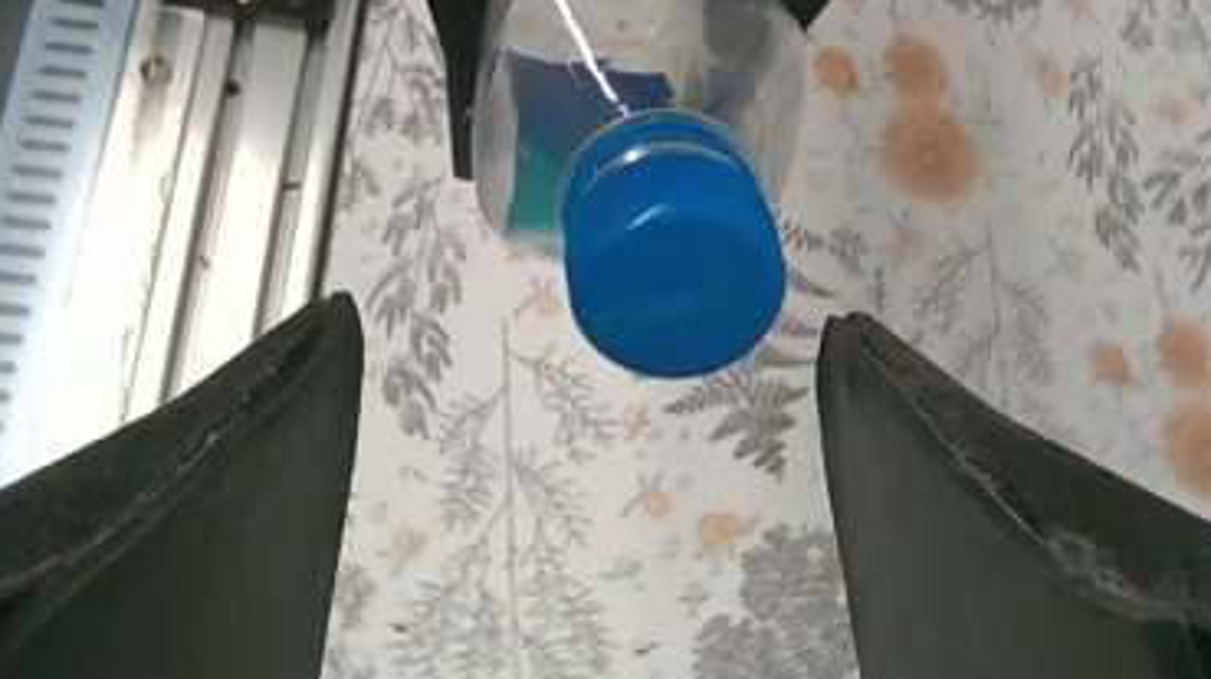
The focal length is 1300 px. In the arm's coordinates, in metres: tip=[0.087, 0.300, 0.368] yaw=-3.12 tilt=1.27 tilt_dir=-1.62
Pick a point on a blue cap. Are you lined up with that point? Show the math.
Blue cap: at (671, 250)
Going straight down, the gripper lands at: (409, 587)
Offset right in the picture ≈ 0.014 m
Offset up in the picture ≈ 0.018 m
Picture right, in the arm's axes = (cos(yaw), sin(yaw)) = (cos(-3.12), sin(-3.12)) = (-1.000, -0.022)
Picture up, in the arm's axes = (-sin(yaw), cos(yaw)) = (0.022, -1.000)
Move = offset right × picture right + offset up × picture up = 0.014 × (-1.000, -0.022) + 0.018 × (0.022, -1.000) = (-0.014, -0.018) m
Target = tip + move = (0.087, 0.300) + (-0.014, -0.018) = (0.073, 0.282) m
Distance to move = √((-0.014)² + (-0.018)²) = 0.023 m
Lined up (within 0.02 m)? 0.023 ≥ 0.02, so no
